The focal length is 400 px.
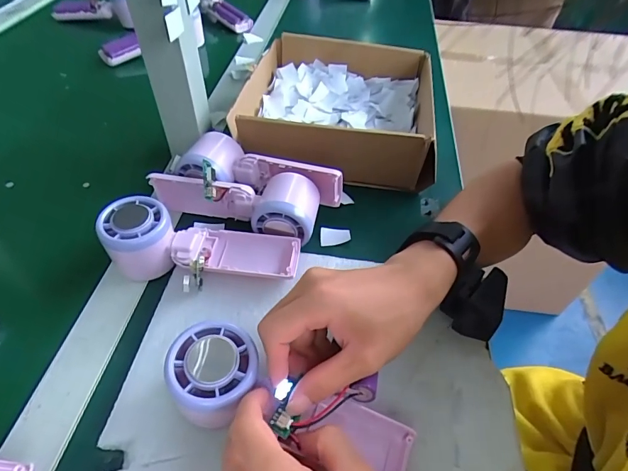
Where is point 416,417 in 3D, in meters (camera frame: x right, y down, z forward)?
(0.073, 0.129, 0.279)

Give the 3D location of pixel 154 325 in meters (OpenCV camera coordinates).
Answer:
(-0.126, 0.071, 0.320)

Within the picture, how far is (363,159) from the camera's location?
1.382 ft

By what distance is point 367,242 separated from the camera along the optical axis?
15.70 inches

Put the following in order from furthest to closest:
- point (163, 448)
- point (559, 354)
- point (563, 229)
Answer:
point (559, 354) > point (563, 229) > point (163, 448)

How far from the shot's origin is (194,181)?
37.9cm

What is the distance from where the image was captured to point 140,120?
0.500 metres

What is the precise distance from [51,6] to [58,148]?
303 mm

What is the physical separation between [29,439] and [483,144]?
0.779 metres

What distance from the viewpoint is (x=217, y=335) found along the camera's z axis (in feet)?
0.843

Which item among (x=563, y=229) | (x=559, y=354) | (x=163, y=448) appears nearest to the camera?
(x=163, y=448)

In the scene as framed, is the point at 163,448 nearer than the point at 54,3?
Yes

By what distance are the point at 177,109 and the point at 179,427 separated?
30.5 cm

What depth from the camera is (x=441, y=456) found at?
265 mm

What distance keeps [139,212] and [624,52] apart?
1.125 meters

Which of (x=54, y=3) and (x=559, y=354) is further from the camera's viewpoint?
(x=559, y=354)

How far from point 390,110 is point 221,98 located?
9.85 inches

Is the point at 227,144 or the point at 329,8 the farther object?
the point at 329,8

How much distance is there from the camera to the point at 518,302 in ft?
3.710

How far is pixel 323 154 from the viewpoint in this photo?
0.427m

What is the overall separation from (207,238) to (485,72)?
79.2 centimetres

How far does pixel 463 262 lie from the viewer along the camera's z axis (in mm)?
305

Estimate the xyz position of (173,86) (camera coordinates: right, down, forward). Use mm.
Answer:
(-138, -148, 398)
